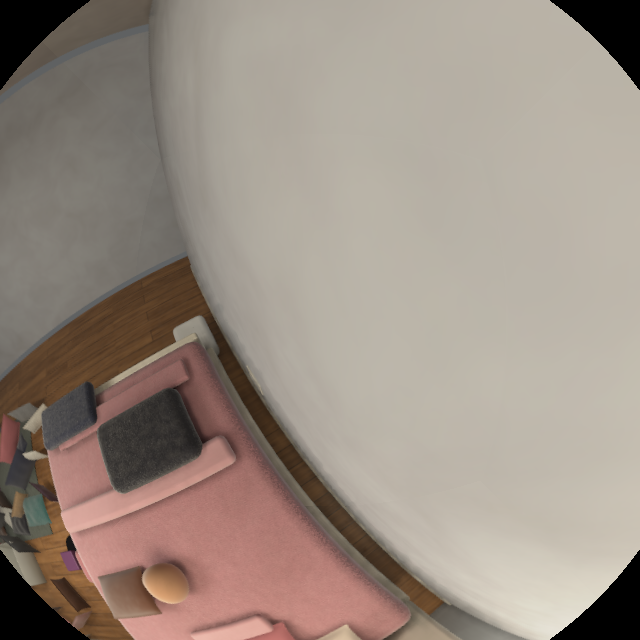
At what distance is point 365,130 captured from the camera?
0.283ft

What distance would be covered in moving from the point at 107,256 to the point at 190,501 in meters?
2.64

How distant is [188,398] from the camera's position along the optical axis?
1.07 meters

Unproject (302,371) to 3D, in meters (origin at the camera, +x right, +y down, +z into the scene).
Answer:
(-0.027, 0.080, 0.360)

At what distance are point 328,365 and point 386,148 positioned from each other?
0.713 feet

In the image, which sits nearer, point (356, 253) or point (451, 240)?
point (451, 240)

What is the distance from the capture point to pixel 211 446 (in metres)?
0.89

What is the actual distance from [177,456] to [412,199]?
3.798ft

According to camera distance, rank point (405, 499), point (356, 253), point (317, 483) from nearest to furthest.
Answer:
point (356, 253)
point (405, 499)
point (317, 483)

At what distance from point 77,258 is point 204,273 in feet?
7.11

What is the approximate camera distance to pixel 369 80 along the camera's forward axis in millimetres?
66

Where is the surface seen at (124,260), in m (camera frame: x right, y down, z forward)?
(-2.297, -0.699, 2.062)

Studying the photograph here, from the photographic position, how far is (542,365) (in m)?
0.07

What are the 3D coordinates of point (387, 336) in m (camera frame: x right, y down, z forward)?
(0.044, 0.011, 0.151)

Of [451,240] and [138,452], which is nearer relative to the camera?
[451,240]

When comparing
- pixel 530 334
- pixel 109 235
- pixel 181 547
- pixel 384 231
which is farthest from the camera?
pixel 109 235

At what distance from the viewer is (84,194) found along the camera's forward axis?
125.0 centimetres

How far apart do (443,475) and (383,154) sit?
0.788 ft

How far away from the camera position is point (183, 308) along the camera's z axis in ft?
6.77

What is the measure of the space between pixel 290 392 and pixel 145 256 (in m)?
2.81

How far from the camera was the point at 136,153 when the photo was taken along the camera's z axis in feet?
4.57

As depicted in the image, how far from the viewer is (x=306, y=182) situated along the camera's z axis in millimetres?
142

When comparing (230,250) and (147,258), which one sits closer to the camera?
(230,250)
